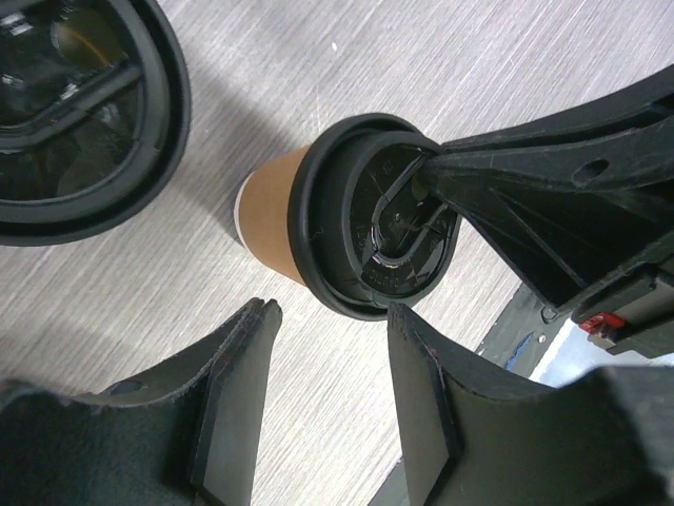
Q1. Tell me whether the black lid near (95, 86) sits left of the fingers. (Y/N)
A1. Y

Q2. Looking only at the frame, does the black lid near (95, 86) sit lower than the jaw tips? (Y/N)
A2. N

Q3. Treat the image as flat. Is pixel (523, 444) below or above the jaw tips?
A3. below

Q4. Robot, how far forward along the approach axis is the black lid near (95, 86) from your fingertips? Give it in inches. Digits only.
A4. 1

